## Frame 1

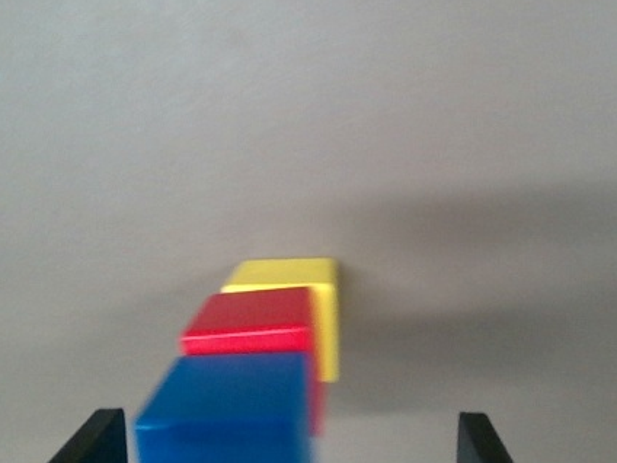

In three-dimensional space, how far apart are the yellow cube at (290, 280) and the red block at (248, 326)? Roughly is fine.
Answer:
I'd say 58 millimetres.
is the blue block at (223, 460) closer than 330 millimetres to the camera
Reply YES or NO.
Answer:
YES.
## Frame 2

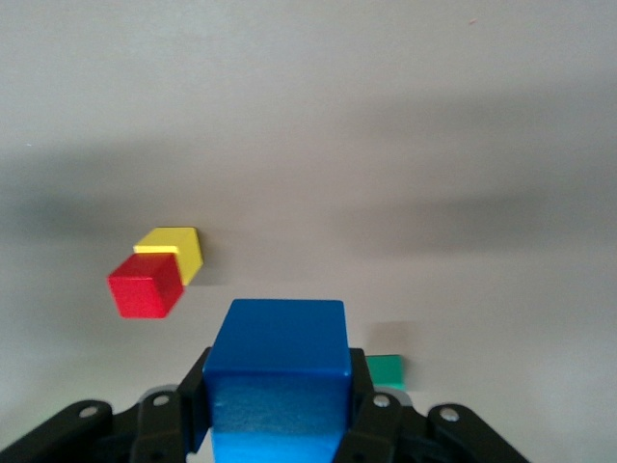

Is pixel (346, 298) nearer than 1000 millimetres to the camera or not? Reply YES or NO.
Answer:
YES.
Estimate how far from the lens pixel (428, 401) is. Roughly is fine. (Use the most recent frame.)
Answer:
Depth: 509 millimetres.
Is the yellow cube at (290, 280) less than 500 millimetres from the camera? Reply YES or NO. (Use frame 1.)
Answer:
YES.
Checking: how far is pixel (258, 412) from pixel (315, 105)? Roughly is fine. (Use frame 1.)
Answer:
Close to 173 millimetres.
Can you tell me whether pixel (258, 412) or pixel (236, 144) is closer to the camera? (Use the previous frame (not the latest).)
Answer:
I'd say pixel (258, 412).
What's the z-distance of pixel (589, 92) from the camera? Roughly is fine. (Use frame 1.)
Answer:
I'd say 280 millimetres.
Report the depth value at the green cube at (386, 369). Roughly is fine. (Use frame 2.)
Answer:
Estimated at 461 millimetres.
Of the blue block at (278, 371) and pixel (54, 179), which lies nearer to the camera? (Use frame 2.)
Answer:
It looks like the blue block at (278, 371) is nearer.
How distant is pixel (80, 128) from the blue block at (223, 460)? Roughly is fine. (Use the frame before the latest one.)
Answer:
Close to 207 millimetres.
